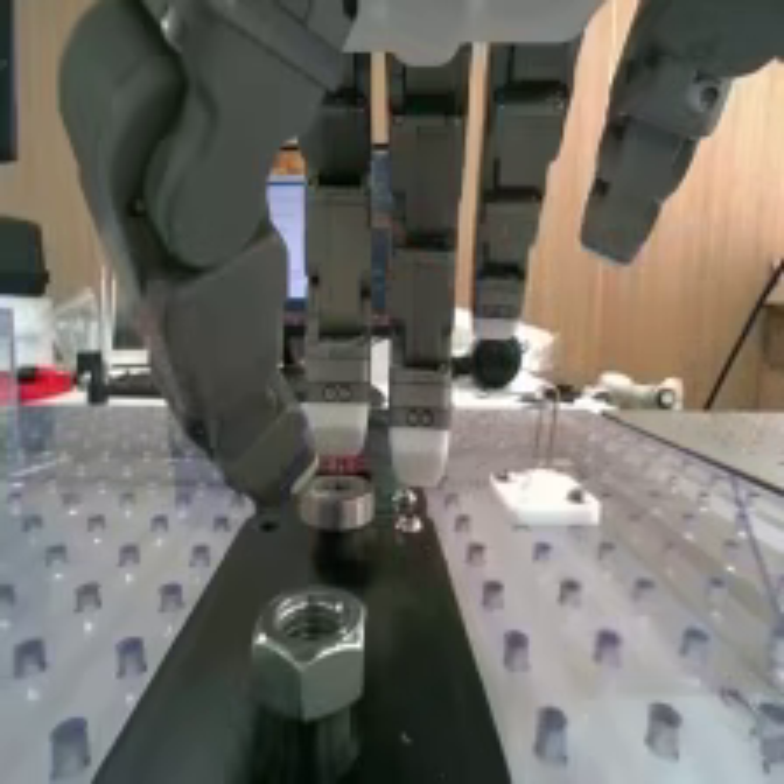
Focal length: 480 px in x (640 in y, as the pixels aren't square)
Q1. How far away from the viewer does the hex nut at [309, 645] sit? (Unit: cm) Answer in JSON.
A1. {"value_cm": 7.5}

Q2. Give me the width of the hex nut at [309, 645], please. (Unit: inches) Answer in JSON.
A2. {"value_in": 0.7}

